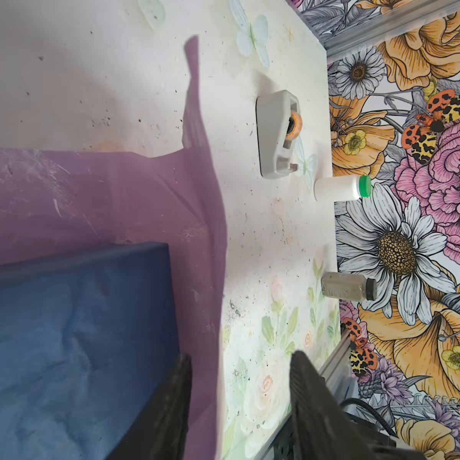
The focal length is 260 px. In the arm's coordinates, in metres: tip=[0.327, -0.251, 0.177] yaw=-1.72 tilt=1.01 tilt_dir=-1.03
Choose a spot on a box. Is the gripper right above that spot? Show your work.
Box: at (23, 339)
Going straight down, the gripper lands at: (118, 326)
Offset right in the picture ≈ -0.044 m
Offset up in the picture ≈ 0.003 m
Picture right, in the arm's axes = (cos(yaw), sin(yaw)) = (cos(-1.72), sin(-1.72)) = (-0.149, -0.989)
Picture up, in the arm's axes = (-sin(yaw), cos(yaw)) = (0.989, -0.149)
Move = offset right × picture right + offset up × picture up = -0.044 × (-0.149, -0.989) + 0.003 × (0.989, -0.149) = (0.010, 0.043) m
New position = tip + move = (0.327, -0.251) + (0.010, 0.043) = (0.337, -0.208) m
Length of the move = √(0.010² + 0.043²) = 0.044 m
Lined up (within 0.02 m)? 0.044 ≥ 0.02, so no
